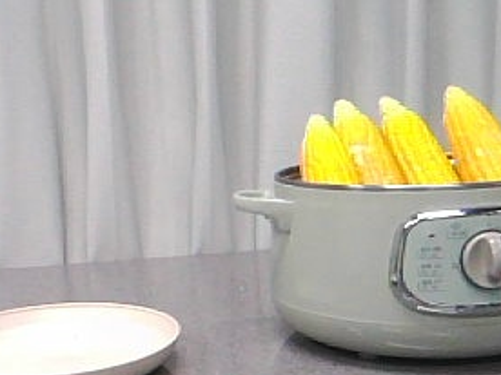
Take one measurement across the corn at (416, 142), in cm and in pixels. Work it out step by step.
Actual span ≈ 4.3 cm
Edges: (392, 156), (435, 132)
Span in pixels = √((435 - 392)² + (156 - 132)²) = 49 px
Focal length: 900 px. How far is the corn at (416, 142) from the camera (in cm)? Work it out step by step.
Distance from the camera = focal length × actual span / span in pixels = 900 × 4.3 / 49 = 79.0 cm
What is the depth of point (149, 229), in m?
1.125
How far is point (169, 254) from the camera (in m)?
1.128
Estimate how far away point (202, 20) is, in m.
1.048
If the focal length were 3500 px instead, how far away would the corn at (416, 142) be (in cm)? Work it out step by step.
Distance from the camera = focal length × actual span / span in pixels = 3500 × 4.3 / 49 = 307.1 cm
